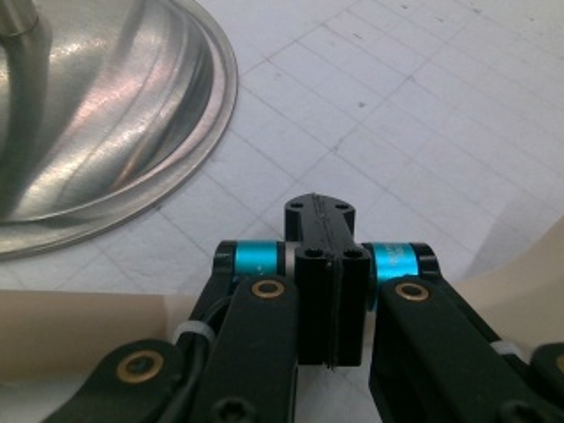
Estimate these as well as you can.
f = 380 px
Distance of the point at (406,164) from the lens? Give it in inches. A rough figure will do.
6 in

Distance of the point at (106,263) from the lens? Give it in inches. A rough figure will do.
4 in

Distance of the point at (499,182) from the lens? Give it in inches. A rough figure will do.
6 in

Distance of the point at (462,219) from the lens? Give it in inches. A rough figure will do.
5 in

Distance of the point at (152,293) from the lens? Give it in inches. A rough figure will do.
4 in

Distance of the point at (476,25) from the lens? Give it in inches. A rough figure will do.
8 in

